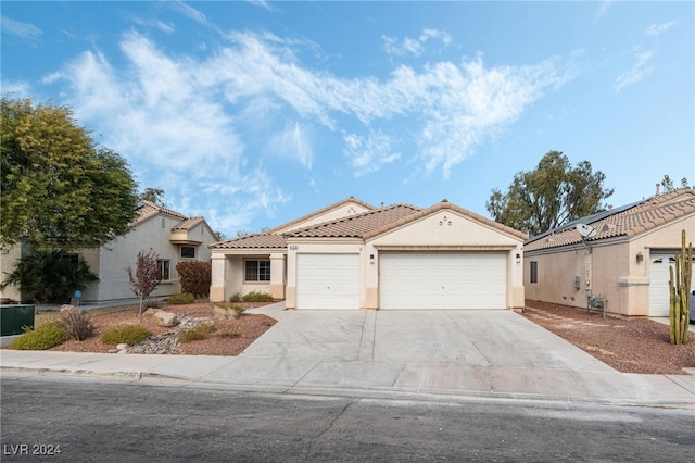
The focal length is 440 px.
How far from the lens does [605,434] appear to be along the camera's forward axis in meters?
6.02

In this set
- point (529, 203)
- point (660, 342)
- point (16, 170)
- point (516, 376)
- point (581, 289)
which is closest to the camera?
point (516, 376)

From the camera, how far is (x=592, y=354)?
35.4 feet

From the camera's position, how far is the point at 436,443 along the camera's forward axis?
18.1 ft

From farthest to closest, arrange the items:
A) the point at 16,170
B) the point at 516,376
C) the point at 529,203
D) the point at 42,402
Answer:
the point at 529,203
the point at 16,170
the point at 516,376
the point at 42,402

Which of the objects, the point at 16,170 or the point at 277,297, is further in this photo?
the point at 277,297

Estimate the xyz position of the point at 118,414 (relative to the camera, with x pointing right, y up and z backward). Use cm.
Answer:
(-340, -272, -658)

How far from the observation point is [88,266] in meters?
22.9

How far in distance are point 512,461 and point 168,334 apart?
35.9 feet

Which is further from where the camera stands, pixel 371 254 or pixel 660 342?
pixel 371 254

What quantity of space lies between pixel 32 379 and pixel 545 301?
23.2m

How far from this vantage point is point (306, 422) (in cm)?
632

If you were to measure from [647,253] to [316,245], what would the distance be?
41.2ft

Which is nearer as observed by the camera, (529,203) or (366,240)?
(366,240)

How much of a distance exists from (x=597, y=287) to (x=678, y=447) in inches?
581

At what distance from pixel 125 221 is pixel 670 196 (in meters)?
27.3

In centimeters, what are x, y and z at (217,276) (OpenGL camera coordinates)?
(-670, -233, -2283)

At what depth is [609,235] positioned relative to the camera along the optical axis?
18.1 meters

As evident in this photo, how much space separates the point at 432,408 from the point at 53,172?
16.2 meters

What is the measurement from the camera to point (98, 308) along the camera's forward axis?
2008 cm

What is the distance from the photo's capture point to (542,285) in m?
25.0

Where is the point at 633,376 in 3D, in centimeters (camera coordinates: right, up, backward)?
(583, -295, -902)

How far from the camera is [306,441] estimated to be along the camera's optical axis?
5523mm
